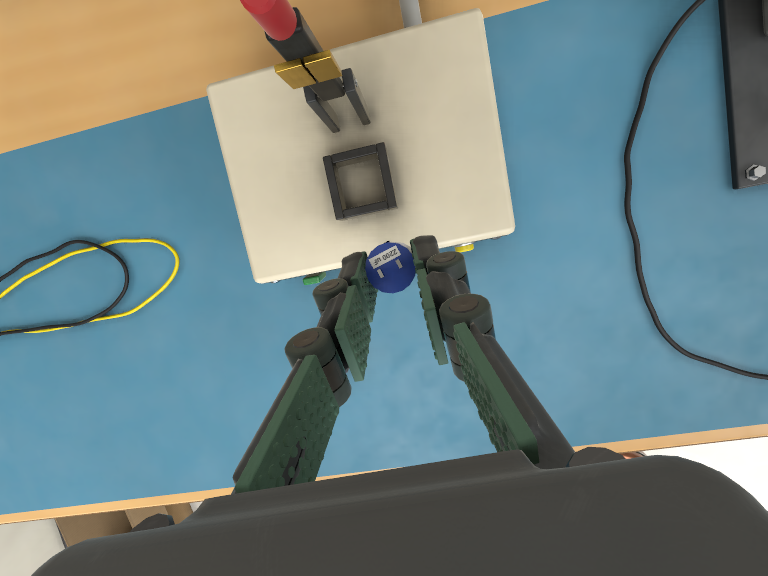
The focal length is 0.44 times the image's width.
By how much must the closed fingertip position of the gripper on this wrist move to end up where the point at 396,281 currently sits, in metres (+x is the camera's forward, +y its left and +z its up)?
(0.002, -0.002, 0.000)

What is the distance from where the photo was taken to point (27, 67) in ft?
1.245

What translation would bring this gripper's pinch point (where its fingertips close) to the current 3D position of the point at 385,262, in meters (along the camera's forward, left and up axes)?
(0.001, 0.004, 0.010)

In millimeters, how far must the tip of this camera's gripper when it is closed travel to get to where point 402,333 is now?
216

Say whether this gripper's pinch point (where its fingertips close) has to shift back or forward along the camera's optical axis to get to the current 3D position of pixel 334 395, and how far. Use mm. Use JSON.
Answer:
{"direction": "back", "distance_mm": 51}

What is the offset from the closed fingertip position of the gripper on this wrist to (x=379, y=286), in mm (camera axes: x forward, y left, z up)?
(4, 7, -2)

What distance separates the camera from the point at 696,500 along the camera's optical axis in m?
0.035

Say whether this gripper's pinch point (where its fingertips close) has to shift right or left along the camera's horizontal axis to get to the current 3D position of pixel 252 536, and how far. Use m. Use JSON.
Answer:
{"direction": "left", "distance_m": 0.021}

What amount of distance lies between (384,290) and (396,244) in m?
0.023

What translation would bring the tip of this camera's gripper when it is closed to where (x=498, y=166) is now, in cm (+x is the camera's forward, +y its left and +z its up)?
(7.1, -7.4, 8.0)

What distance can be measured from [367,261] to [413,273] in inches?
0.91

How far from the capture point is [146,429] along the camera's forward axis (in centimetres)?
43.0

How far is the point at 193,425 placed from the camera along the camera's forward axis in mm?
423

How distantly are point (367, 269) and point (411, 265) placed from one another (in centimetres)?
2.2

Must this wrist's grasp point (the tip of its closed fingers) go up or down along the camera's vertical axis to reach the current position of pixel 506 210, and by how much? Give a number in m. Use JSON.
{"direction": "up", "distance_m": 0.051}

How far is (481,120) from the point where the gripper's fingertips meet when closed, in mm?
143

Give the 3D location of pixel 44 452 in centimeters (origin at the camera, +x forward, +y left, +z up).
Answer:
(45.1, 43.3, -21.0)

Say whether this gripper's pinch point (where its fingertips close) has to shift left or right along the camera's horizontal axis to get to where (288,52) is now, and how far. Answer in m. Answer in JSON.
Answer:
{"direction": "left", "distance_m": 0.041}

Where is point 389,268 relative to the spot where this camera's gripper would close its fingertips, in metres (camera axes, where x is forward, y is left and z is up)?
(0.002, 0.002, 0.007)

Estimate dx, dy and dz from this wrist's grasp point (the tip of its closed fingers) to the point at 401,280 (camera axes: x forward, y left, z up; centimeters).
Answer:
(0.2, -0.4, 0.1)
